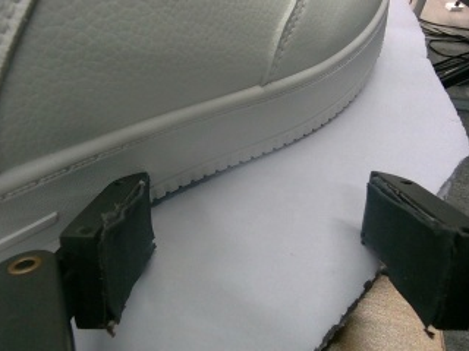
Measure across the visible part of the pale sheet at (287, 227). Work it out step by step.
Real size ≈ 6.2 cm
Endpoints: (235, 168), (352, 301)
Size in the image = √((352 - 235)² + (301 - 168)²) = 177 px
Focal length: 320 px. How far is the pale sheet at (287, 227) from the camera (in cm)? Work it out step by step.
Distance from the camera = focal length × real size / size in the image = 320 × 6.2 / 177 = 11.2 cm
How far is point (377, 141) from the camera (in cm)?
13.8
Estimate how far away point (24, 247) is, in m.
0.08
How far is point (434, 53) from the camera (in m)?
1.32
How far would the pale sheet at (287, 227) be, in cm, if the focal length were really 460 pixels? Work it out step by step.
Distance from the camera = focal length × real size / size in the image = 460 × 6.2 / 177 = 16.1 cm
